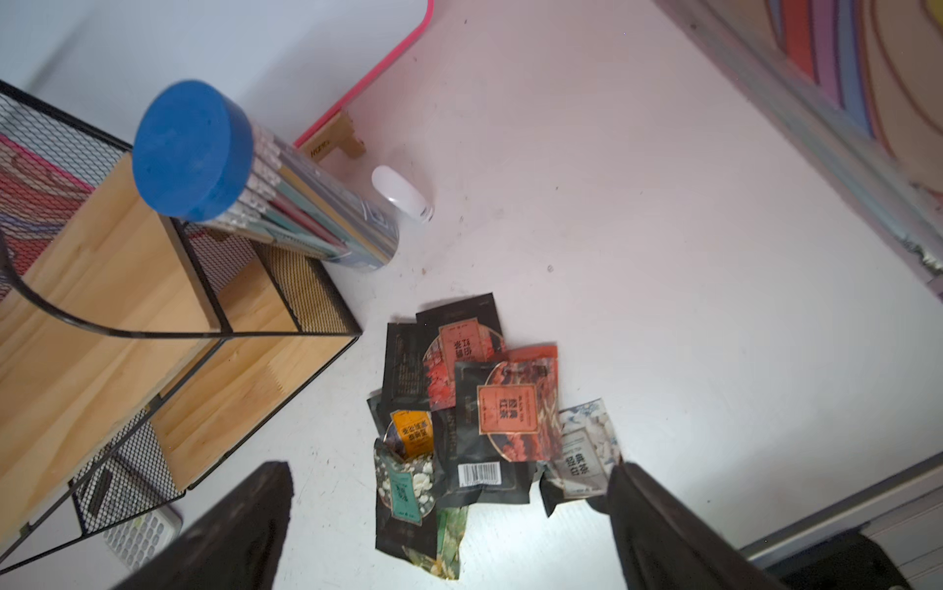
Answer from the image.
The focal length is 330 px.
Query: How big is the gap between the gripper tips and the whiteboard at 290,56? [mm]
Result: roughly 350 mm
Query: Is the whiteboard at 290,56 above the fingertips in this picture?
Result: yes
